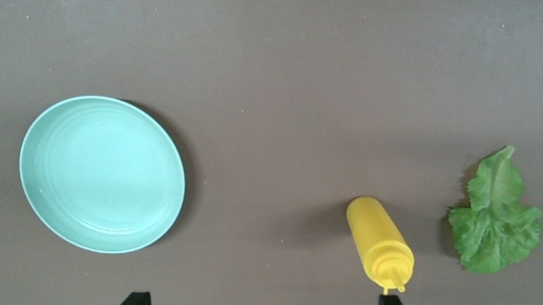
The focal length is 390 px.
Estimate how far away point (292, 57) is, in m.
0.45
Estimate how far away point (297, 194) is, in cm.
49.2
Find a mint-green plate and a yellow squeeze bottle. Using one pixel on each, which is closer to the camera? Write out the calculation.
Mint-green plate: at (102, 166), depth ≈ 47.9 cm
Yellow squeeze bottle: at (385, 253), depth ≈ 35.3 cm
Compare the depths: 35.3 < 47.9
Closer to the camera: yellow squeeze bottle
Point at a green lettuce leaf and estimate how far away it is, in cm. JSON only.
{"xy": [496, 231], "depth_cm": 49.1}
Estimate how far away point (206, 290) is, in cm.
52.8
